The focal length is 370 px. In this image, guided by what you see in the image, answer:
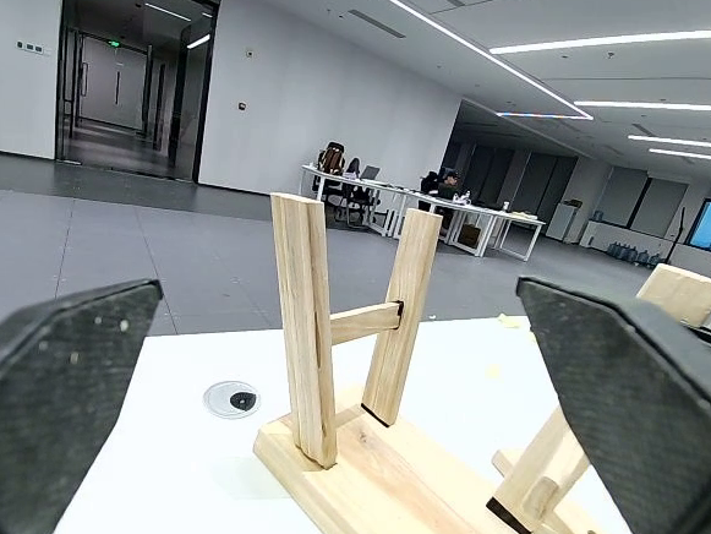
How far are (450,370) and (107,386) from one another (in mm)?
572

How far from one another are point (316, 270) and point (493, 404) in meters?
0.407

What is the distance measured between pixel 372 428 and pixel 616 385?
13.51 inches

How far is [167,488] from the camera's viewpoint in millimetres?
281

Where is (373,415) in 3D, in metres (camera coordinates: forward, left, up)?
(0.390, -0.020, -0.159)

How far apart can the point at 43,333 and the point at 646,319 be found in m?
0.098

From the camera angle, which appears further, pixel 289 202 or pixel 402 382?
pixel 402 382

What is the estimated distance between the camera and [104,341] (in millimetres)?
76

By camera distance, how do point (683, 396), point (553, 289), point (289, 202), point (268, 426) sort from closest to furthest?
point (683, 396) → point (553, 289) → point (289, 202) → point (268, 426)

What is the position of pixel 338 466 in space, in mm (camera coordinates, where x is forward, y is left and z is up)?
(312, 15, -170)

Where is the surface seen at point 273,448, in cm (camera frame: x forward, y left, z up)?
(31.9, 7.1, -15.8)

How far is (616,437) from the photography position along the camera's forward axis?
0.062 metres

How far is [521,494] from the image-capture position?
0.286 metres

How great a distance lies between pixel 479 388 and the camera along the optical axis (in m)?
0.555

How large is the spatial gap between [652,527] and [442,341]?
65.2 centimetres

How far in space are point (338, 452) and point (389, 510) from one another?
0.214 ft

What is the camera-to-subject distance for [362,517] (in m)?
0.269

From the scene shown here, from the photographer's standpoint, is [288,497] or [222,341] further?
[222,341]

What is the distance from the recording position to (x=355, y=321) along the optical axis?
12.41 inches

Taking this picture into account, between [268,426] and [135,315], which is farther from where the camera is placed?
[268,426]

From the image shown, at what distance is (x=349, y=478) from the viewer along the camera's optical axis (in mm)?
301

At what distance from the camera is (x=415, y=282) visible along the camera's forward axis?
0.337 meters

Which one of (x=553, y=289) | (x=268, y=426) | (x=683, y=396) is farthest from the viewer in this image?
(x=268, y=426)
